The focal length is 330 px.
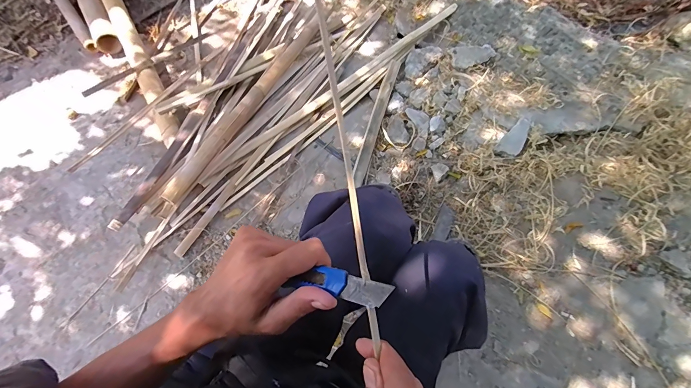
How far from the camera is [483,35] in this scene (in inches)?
46.97

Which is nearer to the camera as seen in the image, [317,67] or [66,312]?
[66,312]

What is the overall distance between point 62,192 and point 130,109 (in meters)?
0.352

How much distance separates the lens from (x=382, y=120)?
111.1cm

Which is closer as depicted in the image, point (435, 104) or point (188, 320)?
point (188, 320)

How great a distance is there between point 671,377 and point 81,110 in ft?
6.455

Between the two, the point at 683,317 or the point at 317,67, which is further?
the point at 317,67

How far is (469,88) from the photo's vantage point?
3.701 feet

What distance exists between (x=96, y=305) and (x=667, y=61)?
1.896 meters

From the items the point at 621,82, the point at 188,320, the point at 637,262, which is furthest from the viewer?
the point at 621,82

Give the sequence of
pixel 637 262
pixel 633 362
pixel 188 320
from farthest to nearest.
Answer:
1. pixel 637 262
2. pixel 633 362
3. pixel 188 320

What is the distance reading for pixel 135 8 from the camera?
1373 mm

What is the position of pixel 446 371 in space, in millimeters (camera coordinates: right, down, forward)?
(264, 465, 856)

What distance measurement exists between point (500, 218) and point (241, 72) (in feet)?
3.240

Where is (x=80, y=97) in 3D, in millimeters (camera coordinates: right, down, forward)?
(-950, -347, 1172)

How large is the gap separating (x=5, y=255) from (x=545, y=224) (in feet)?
5.290

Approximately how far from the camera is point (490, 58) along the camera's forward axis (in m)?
1.145

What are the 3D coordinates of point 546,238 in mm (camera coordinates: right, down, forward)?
(599, 134, 972)

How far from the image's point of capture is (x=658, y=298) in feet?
3.008

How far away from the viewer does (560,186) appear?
1028 mm

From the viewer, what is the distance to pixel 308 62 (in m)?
1.244

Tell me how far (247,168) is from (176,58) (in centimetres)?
58.8

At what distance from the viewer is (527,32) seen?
3.798 ft
